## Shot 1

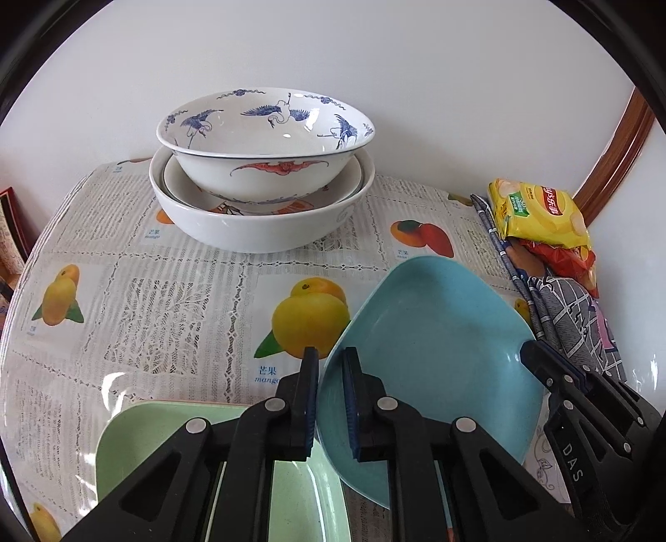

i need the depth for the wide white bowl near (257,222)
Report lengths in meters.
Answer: Its depth is about 0.143 meters.
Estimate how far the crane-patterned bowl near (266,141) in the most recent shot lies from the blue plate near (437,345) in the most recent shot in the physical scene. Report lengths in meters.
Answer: 0.251 meters or so.
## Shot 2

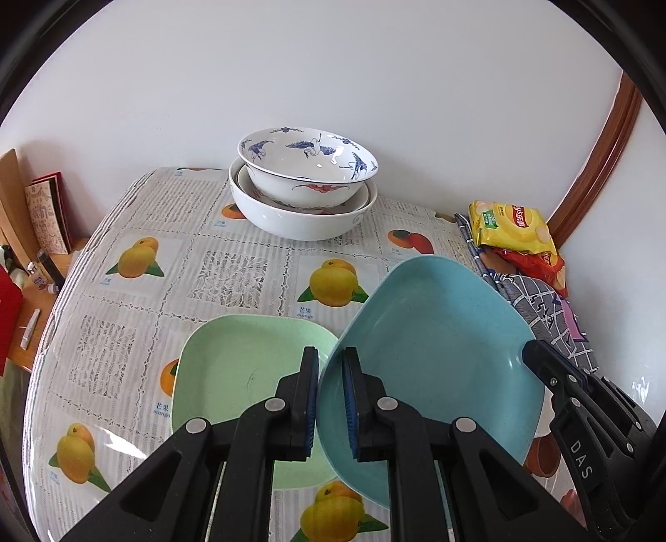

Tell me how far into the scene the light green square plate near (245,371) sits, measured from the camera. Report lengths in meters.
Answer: It's roughly 0.205 meters from the lens.
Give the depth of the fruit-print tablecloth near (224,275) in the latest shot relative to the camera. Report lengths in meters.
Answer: The fruit-print tablecloth near (224,275) in the latest shot sits about 0.267 meters away.
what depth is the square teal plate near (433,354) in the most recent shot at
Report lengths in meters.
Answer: The depth is 0.143 meters.
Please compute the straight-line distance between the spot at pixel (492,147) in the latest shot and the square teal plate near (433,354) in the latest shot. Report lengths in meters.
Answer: Looks like 0.475 meters.
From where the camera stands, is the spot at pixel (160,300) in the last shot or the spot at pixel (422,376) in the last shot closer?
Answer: It's the spot at pixel (422,376) in the last shot.
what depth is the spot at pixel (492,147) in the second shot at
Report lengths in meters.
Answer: Estimated at 0.374 meters.
